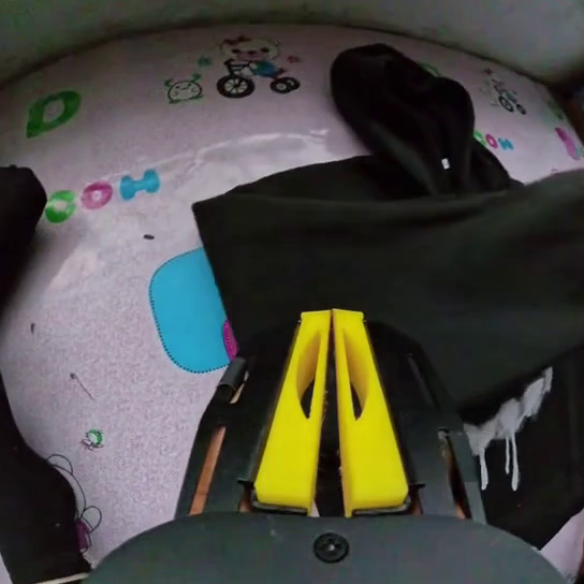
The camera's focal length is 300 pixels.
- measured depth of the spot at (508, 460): 33.2 cm
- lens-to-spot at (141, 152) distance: 34.0 cm
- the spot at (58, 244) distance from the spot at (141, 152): 14.8 cm
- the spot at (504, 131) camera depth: 53.4 cm
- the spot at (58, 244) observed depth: 29.4 cm
